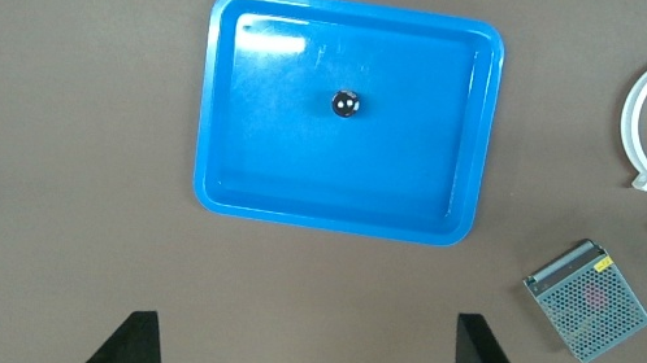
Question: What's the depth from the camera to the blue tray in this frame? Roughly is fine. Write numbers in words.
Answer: six hundred seventeen millimetres

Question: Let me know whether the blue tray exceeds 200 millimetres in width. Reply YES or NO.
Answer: YES

